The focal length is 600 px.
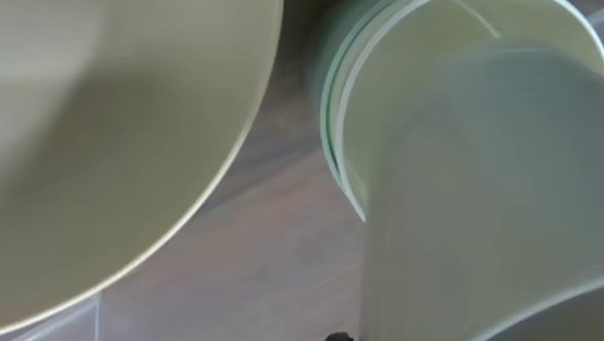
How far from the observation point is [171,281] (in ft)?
0.887

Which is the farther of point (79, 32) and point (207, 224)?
point (207, 224)

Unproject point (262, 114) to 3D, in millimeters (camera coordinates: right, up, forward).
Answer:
(-16, 23, 249)

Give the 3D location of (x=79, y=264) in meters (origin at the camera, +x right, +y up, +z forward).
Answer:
(-0.064, -0.027, 0.181)

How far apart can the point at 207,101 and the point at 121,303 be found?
0.405ft

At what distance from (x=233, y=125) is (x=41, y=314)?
0.074m

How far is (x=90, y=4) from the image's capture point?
0.202 meters

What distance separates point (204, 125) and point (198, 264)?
0.100m

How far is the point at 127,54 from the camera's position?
8.09 inches

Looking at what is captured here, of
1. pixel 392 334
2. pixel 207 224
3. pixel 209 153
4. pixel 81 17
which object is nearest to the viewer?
pixel 392 334

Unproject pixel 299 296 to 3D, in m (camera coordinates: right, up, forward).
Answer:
(-0.001, -0.059, 0.283)

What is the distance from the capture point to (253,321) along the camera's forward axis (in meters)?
0.285

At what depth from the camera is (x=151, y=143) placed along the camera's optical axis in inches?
7.74

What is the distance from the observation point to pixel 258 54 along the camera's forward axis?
0.578ft

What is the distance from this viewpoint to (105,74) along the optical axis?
0.207 meters

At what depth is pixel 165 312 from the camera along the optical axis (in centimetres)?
27.5

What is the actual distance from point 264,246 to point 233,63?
110 mm

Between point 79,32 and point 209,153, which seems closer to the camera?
point 209,153

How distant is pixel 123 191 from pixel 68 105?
39mm

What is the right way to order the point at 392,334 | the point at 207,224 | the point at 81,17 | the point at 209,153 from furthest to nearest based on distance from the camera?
the point at 207,224 → the point at 81,17 → the point at 209,153 → the point at 392,334

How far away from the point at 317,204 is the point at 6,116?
4.91 inches

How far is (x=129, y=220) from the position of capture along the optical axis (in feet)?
0.607
